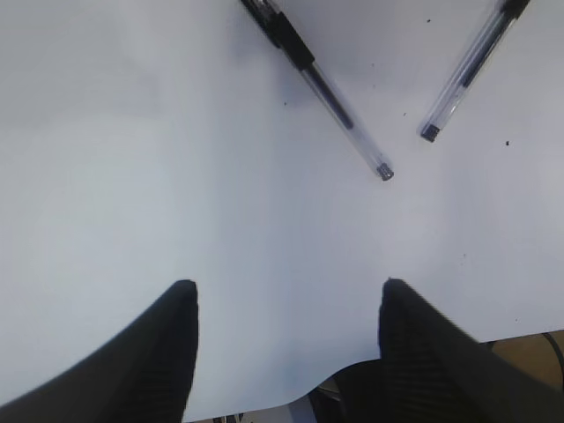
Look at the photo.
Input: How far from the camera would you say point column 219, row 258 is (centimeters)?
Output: Around 26.3 centimeters.
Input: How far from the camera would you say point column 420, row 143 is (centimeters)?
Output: Around 26.6 centimeters.
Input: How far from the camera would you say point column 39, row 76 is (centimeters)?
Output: Around 21.9 centimeters.
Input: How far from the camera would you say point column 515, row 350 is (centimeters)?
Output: Around 33.3 centimeters.
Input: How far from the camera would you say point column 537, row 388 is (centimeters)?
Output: Around 7.0 centimeters.
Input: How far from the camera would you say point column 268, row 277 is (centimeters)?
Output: Around 27.2 centimeters.
